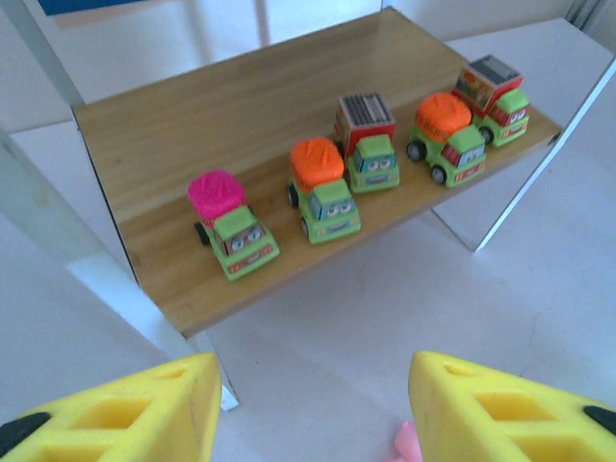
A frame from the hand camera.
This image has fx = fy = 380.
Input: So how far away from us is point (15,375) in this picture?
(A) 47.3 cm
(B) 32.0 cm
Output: B
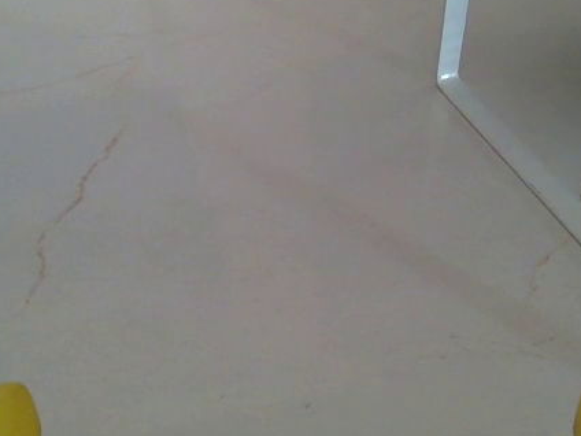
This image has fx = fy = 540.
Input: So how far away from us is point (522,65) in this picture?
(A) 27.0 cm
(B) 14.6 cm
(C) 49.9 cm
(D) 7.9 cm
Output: A
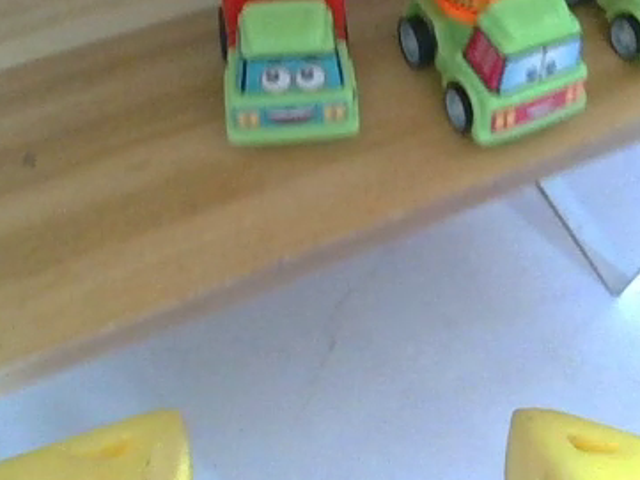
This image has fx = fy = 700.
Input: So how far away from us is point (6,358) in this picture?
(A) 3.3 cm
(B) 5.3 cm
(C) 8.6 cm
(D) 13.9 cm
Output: D
